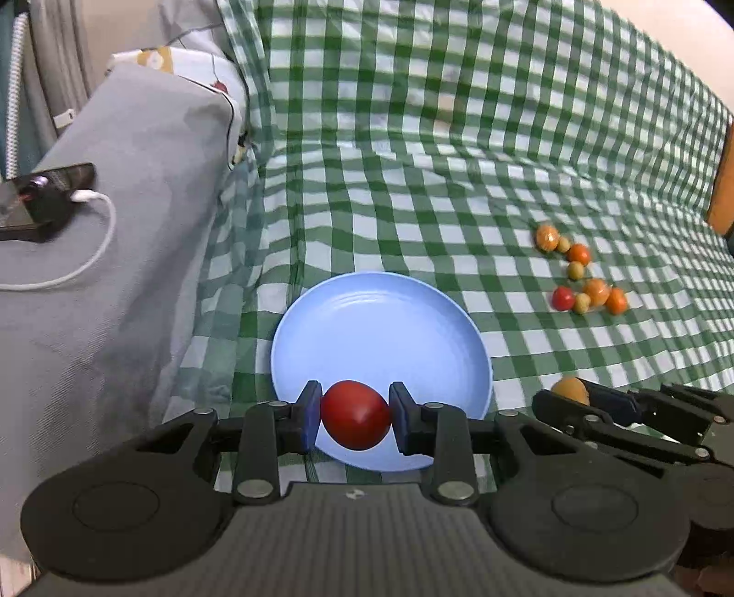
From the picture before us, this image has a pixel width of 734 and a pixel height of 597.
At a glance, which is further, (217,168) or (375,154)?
(375,154)

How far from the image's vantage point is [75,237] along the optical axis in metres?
0.17

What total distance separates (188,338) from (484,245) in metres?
0.38

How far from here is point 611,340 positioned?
14.38 inches

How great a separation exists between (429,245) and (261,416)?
37.4 centimetres

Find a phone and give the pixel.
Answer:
[41,197]

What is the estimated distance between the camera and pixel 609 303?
0.39 meters

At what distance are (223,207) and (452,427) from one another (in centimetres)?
39.8

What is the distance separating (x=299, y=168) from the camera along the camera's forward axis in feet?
1.59

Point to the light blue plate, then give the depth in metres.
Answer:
[380,331], 0.333 metres

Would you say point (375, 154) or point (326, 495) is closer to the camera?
point (326, 495)

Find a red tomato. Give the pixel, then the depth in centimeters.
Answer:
[355,414], 13.1 centimeters

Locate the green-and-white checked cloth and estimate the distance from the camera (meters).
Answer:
(413,183), 0.492 meters

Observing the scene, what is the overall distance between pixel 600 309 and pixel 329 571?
19.72 inches

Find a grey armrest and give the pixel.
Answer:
[114,229]

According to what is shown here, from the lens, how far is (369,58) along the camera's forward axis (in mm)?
469

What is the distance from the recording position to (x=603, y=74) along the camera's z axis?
464 millimetres

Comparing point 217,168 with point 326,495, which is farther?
point 217,168

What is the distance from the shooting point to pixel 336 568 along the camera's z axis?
0.132 ft

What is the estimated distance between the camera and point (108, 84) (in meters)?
0.27

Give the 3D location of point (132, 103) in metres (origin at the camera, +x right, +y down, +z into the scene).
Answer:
(-0.256, -0.230, 0.272)

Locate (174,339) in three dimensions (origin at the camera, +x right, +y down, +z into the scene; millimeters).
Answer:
(-172, 31, 287)
